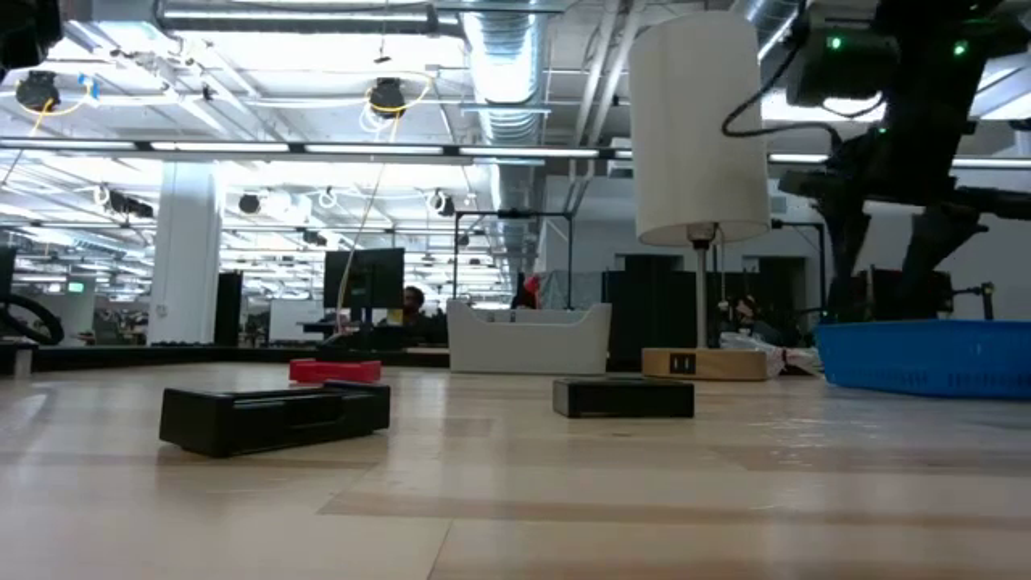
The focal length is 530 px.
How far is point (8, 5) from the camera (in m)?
0.495
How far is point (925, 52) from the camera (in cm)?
39.6
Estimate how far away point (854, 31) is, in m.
0.405
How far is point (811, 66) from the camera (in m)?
0.412
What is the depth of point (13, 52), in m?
0.498
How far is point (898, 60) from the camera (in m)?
0.421
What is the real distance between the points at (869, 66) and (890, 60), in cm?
1.4
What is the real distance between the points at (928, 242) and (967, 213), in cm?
3.4
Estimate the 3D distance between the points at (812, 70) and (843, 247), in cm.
14.9
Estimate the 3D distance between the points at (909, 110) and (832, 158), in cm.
7.9
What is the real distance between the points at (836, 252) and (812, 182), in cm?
8.2
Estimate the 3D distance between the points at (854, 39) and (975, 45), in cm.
7.9
